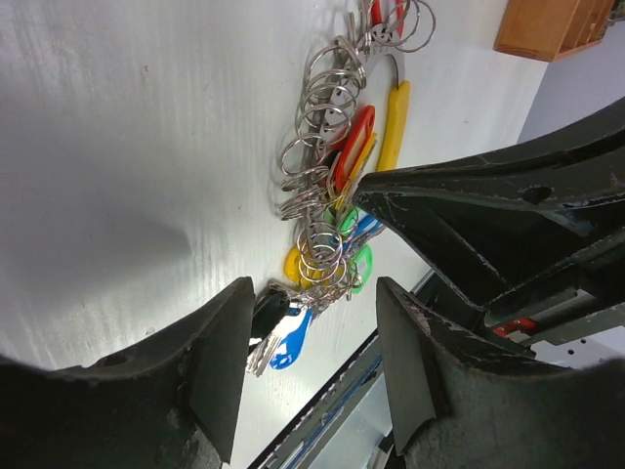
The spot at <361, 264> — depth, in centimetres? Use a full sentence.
The spot at <361, 264> has a depth from the camera of 26.7cm.
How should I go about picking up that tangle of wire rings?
Lift it gently and slowly, since the loops could snag on each other or on the things around them.
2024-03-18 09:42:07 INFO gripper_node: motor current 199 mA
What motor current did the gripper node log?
The gripper node logged a motor current of 199 mA.
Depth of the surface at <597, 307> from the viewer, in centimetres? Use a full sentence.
From the viewpoint of this photo, the surface at <597, 307> is 13.2cm away.
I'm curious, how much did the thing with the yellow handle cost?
Can't tell from the photo.
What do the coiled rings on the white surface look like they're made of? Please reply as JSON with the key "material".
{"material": "metal"}
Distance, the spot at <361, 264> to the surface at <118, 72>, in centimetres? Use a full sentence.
Measured in 3D, the distance from the spot at <361, 264> to the surface at <118, 72> is 20.1cm.
